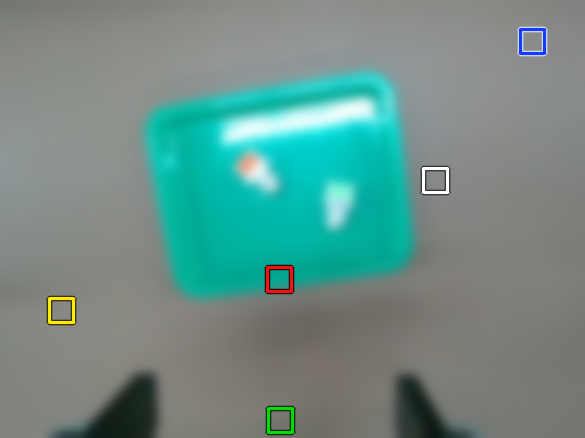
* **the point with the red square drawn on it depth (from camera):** 552 mm
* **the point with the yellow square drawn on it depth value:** 609 mm
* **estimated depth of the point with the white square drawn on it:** 552 mm
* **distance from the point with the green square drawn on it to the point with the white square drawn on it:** 422 mm
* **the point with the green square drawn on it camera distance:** 605 mm
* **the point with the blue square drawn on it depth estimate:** 524 mm
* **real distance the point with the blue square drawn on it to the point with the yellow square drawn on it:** 762 mm
